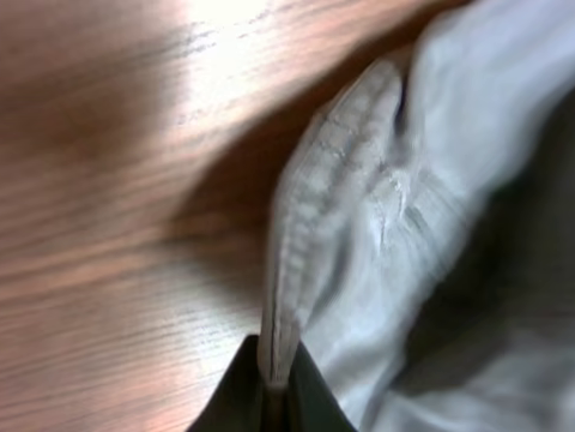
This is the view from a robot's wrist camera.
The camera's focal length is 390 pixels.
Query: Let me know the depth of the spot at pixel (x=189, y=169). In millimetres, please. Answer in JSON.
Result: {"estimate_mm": 128}
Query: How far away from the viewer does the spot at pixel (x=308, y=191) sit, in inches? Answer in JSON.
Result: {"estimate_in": 5.2}
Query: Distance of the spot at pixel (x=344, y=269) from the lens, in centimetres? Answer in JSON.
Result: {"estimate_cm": 14.7}
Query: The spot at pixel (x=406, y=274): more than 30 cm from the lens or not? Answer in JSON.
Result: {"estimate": false}
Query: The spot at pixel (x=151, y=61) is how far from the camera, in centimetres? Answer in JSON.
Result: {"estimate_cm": 11.3}
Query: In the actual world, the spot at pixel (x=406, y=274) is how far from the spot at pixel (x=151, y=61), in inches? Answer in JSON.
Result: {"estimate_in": 4.8}
